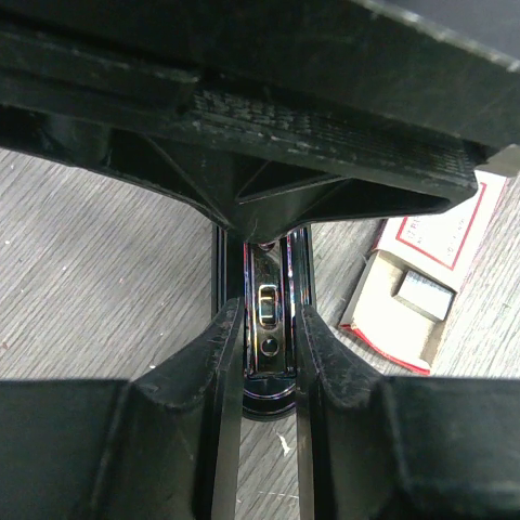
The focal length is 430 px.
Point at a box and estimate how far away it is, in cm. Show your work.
Position in the image: (421, 255)
Edges: (377, 241), (465, 277)
Size in pixels = sqrt((465 - 377)^2 + (277 - 241)^2) = 95 px
Physical size: about 3.7 cm
Depth = focal length * physical size / size in pixels = 430 * 3.7 / 95 = 16.7 cm
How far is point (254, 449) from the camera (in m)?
0.16
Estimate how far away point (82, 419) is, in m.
0.03
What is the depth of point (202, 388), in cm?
7.2
